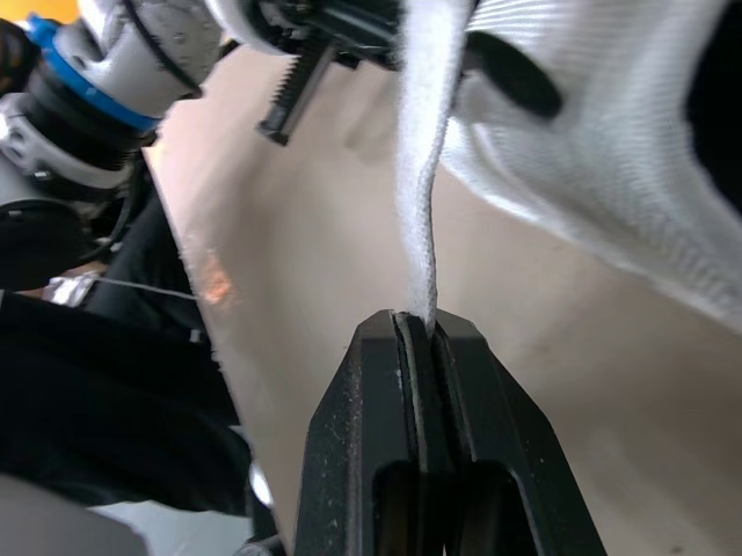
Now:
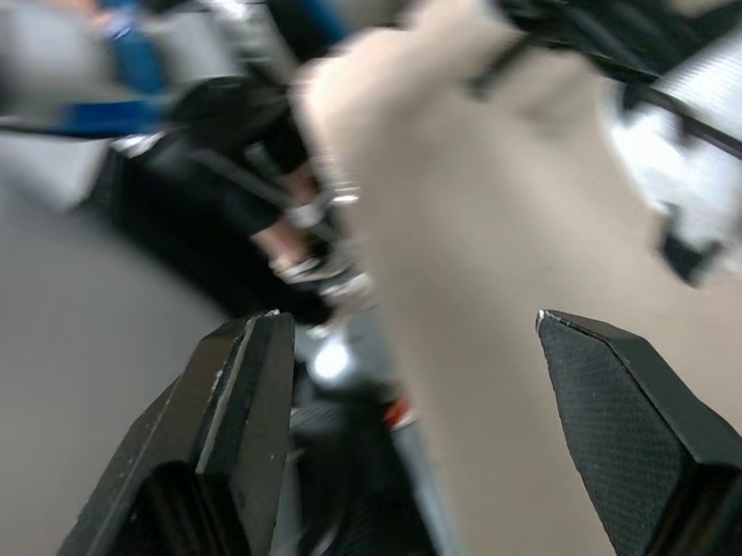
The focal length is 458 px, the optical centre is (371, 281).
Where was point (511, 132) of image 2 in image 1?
[336, 170]
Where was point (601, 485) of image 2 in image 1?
on the gripper
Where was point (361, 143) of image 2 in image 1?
[210, 230]
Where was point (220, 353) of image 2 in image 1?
on the gripper
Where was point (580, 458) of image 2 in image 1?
on the gripper
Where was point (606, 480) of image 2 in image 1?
on the gripper
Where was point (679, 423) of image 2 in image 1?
on the gripper
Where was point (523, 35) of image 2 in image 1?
[295, 58]
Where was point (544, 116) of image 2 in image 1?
[363, 141]
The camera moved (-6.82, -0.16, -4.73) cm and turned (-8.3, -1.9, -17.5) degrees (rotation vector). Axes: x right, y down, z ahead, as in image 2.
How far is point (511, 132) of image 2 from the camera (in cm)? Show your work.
Match in image 1: (336, 170)
Lens distortion: small
Corrected for the turn = (336, 170) rotated by (8.3, 1.9, 17.5) degrees = (397, 94)
Shift in x = 397 - 511 = -114 px
Pixels from centre = 397 - 371 = 26 px
Depth = (focal length * move right - pixels from centre * move ahead) / shift = (458 * (-6.82) - 26 * (-4.73)) / (-114) = (-3123.56 - (-122.98)) / (-114) = -3000.58 / (-114) = 26.3 cm
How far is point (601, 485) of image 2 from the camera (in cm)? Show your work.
Match in image 1: it moves with the camera, so can't triangulate
Depth ~ 7.5 cm
